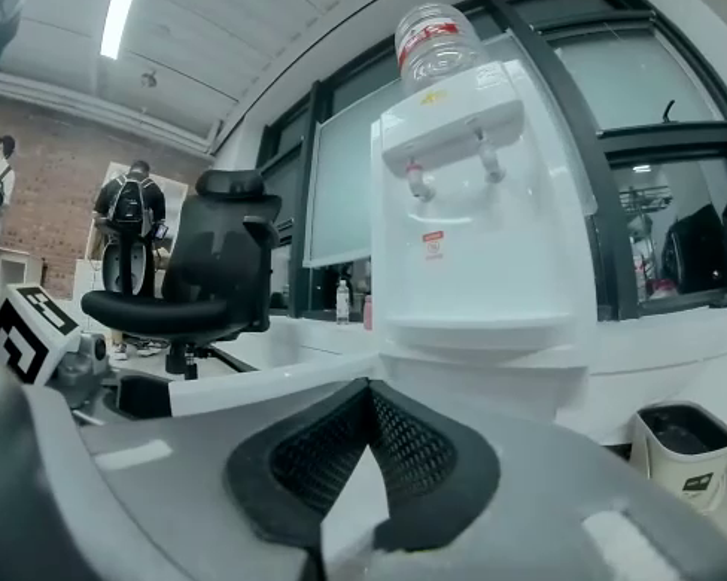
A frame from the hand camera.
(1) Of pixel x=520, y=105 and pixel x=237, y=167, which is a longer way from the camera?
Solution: Pixel x=237, y=167
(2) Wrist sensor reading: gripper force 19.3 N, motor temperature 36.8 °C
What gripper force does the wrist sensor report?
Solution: 19.3 N
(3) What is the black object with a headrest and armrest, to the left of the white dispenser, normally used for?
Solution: Sitting on
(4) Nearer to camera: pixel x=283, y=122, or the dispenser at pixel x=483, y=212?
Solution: The dispenser at pixel x=483, y=212
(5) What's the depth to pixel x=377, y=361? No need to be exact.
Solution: 34 centimetres
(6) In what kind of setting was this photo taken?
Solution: The photo was taken indoors, in a room resembling an office or workspace.
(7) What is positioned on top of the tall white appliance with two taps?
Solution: A large clear water bottle
